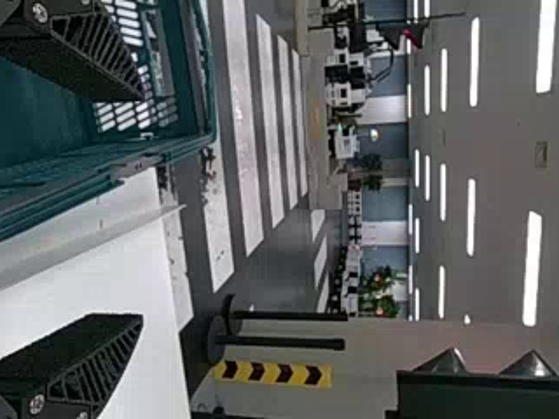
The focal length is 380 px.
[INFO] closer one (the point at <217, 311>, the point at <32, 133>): The point at <32, 133>
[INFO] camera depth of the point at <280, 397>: 8.2 ft
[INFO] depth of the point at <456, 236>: 22.9 ft
